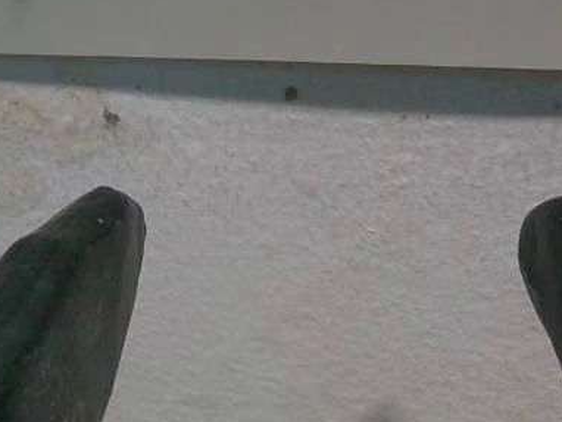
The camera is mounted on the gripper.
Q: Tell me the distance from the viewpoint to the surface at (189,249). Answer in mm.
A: 175 millimetres
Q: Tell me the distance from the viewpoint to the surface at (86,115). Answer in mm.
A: 160 millimetres
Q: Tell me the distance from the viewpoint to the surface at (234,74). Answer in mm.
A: 139 millimetres
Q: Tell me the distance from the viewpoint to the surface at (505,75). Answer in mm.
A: 120 millimetres
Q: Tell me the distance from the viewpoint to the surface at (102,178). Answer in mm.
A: 170 millimetres
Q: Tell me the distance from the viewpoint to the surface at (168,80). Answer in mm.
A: 145 millimetres
